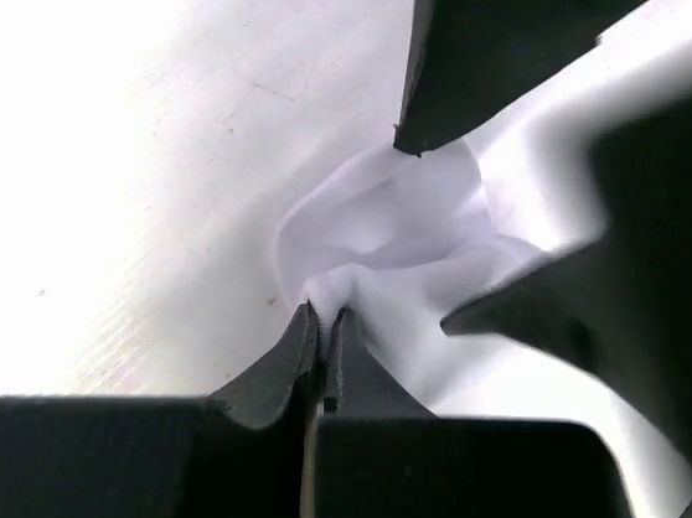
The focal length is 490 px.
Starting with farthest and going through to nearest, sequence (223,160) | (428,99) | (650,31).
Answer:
(650,31) → (223,160) → (428,99)

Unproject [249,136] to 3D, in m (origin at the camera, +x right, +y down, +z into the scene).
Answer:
(-0.031, -0.039, 0.156)

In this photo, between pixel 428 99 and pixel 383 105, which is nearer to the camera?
pixel 428 99

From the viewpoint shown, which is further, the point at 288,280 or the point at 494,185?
the point at 494,185

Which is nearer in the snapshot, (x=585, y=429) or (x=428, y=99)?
(x=585, y=429)

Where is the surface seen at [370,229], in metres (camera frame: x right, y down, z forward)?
(0.008, -0.009, 0.157)

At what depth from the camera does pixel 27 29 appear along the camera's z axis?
132mm

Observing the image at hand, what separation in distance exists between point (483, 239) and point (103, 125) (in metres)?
0.124

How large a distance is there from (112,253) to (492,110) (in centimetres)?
11.8

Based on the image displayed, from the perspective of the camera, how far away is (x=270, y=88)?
157mm

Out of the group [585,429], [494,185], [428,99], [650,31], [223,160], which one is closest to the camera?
[585,429]

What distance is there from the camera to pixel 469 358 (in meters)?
0.159

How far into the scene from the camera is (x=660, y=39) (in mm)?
216

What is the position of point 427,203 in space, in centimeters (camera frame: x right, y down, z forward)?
(2.7, -1.8, 16.0)

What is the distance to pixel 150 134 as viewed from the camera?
5.73 inches

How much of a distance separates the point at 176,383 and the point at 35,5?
0.116 metres

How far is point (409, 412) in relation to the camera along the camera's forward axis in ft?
0.244

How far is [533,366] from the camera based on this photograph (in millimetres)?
205

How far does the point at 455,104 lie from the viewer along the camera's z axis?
129mm

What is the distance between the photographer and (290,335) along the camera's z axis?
11.7 cm

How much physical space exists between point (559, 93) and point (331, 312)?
138 mm

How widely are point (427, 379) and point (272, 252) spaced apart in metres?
0.065
